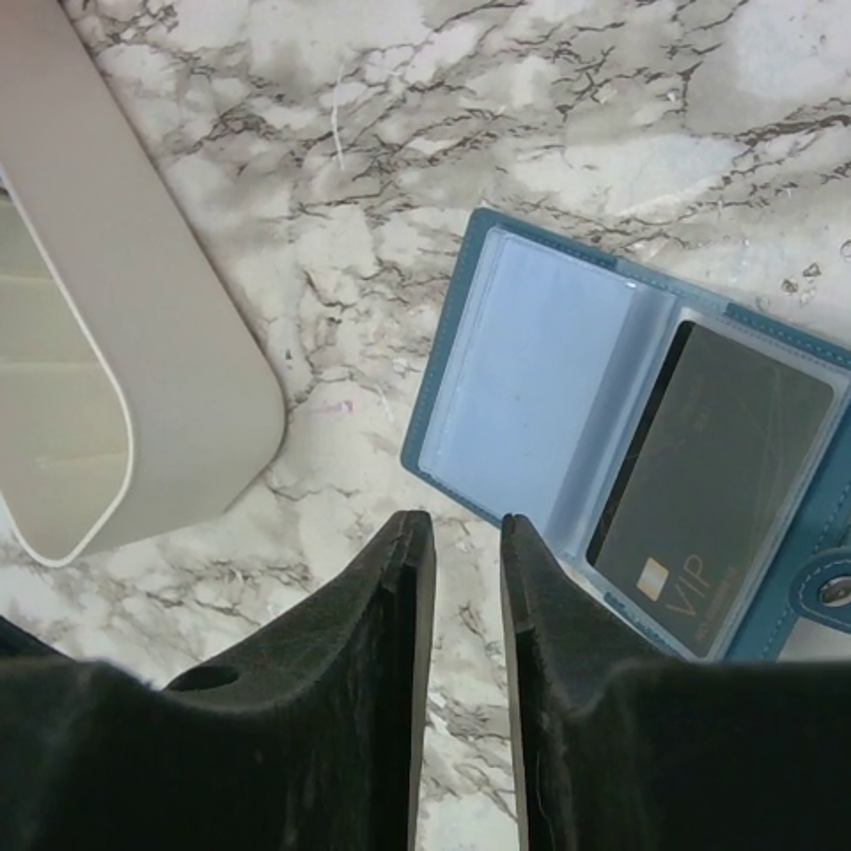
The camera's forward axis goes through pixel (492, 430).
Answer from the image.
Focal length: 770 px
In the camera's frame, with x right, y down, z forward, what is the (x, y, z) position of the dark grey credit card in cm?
[6.7, -0.3, 21.3]

